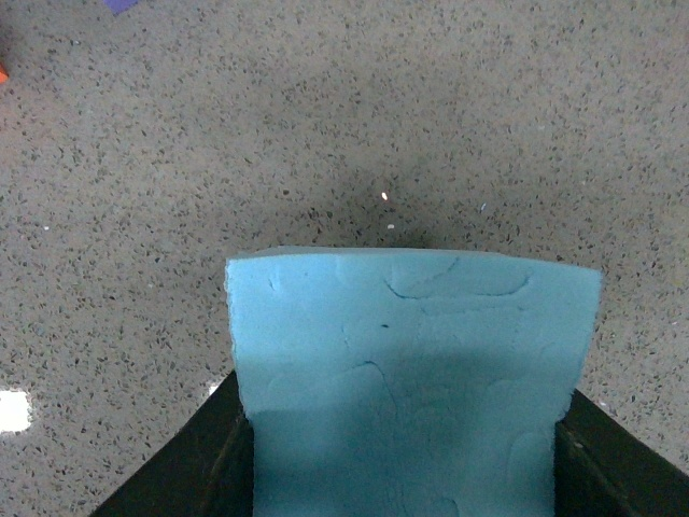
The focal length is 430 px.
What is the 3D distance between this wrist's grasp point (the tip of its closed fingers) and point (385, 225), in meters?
0.117

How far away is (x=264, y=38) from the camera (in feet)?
0.708

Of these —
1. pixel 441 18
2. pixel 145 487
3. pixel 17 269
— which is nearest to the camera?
pixel 145 487

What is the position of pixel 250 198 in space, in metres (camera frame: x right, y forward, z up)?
(-0.046, 0.210, 0.032)

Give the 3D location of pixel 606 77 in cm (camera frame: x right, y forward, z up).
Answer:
(13.8, 22.3, 9.8)

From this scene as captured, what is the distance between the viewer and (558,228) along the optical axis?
21.6 cm

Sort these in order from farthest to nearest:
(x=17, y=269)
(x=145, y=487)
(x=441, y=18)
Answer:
(x=441, y=18) > (x=17, y=269) > (x=145, y=487)

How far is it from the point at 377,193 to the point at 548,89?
106 millimetres

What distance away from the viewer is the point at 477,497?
72 millimetres

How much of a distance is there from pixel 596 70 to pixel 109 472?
1.027 ft

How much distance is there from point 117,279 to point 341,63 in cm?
15.3

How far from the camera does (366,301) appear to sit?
70 mm

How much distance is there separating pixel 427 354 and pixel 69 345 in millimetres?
194

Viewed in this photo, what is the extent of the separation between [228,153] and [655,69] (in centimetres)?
22.6

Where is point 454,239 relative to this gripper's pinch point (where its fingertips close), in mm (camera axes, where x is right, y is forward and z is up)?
(45, 111, 31)

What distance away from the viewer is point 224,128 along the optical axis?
212 mm

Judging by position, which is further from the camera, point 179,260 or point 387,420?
point 179,260

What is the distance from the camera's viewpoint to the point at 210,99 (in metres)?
0.213

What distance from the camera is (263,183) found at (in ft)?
0.691

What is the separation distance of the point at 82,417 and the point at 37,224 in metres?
0.094

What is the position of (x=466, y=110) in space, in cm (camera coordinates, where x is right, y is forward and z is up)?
(6.2, 21.8, 7.9)

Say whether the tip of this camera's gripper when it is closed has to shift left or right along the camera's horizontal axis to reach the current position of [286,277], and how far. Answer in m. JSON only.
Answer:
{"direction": "left", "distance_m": 0.020}

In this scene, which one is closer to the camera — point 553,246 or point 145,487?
point 145,487

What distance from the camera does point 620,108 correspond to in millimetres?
222

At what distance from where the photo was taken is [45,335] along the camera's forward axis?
0.199 m

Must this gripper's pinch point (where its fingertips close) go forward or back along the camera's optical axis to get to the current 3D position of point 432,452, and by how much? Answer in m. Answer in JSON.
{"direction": "back", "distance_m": 0.031}
